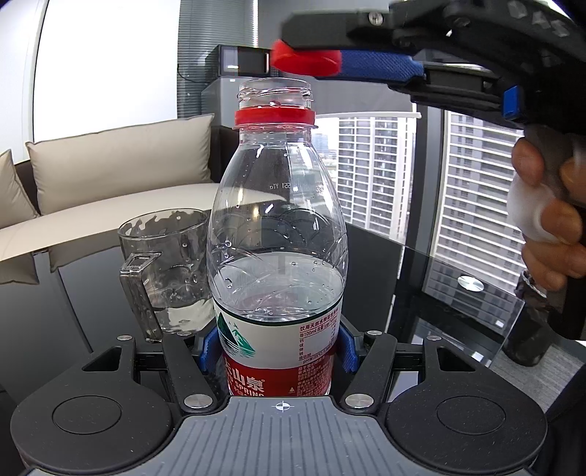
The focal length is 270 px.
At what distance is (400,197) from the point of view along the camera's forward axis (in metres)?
1.370

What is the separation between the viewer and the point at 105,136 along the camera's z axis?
3.592 feet

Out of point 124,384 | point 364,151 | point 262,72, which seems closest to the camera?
point 124,384

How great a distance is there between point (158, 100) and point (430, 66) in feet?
5.808

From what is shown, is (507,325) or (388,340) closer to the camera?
(388,340)

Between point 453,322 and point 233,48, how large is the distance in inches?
82.24

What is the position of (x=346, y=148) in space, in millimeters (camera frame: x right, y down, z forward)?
(420, -687, 1578)

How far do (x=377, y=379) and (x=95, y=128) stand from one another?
1.834m

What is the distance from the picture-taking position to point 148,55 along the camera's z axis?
1226mm

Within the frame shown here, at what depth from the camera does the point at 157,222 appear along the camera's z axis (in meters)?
0.262

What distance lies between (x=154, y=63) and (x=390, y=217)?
1.721 metres

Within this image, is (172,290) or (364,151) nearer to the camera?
(172,290)

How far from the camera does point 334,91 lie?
1449 mm

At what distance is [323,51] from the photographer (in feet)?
0.317

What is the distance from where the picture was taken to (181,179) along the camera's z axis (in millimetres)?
1357

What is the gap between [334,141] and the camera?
1.632 meters

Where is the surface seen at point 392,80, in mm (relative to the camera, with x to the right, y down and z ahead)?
(65, -102, 123)
